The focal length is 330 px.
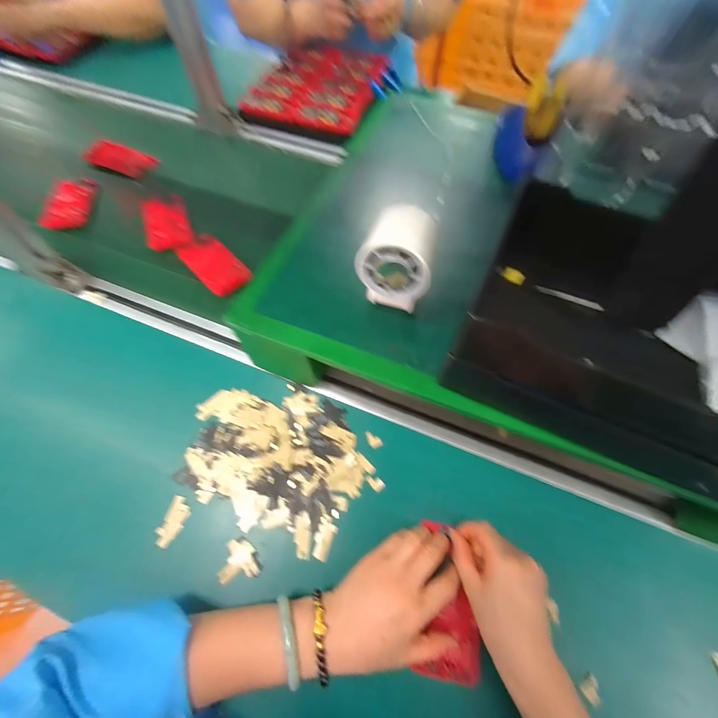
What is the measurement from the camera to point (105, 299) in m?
0.47

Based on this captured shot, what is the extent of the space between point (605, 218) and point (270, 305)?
14.95 inches

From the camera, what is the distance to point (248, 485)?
36.1cm

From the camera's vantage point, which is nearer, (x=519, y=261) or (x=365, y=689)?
(x=365, y=689)

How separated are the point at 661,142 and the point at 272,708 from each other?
637 millimetres

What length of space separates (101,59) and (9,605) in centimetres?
137.1

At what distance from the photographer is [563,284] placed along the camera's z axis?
0.40 meters

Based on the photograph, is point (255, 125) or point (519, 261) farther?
point (255, 125)

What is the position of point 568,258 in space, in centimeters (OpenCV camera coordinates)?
(25.1, -12.0, 39.7)

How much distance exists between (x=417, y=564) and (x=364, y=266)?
269 mm

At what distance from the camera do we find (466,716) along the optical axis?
0.28 metres

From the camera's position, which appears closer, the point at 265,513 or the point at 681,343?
the point at 681,343

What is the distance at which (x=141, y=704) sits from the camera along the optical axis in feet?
0.79

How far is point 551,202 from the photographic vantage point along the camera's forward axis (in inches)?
15.70

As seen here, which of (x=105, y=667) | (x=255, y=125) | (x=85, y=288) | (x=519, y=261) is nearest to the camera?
(x=105, y=667)

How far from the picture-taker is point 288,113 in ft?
2.22

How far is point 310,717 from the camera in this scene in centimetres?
28.9

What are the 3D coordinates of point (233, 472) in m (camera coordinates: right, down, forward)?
(-0.142, 0.129, 0.368)

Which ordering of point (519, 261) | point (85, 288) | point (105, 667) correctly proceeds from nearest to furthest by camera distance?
1. point (105, 667)
2. point (519, 261)
3. point (85, 288)

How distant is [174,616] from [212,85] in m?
0.82

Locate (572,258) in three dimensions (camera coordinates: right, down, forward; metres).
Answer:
(0.254, -0.118, 0.393)

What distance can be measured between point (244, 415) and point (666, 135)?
1.704ft

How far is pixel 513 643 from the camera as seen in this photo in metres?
0.26
